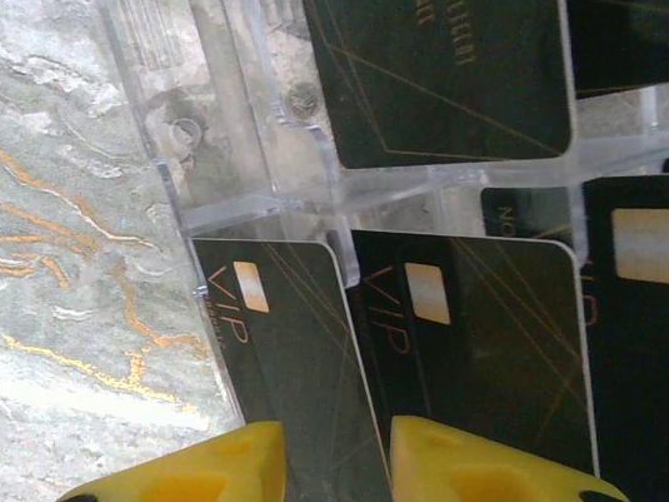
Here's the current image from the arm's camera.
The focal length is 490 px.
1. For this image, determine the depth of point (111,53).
It's 4.3 inches away.
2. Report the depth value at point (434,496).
About 2.5 inches from the camera.
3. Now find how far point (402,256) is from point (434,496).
Close to 1.5 inches.
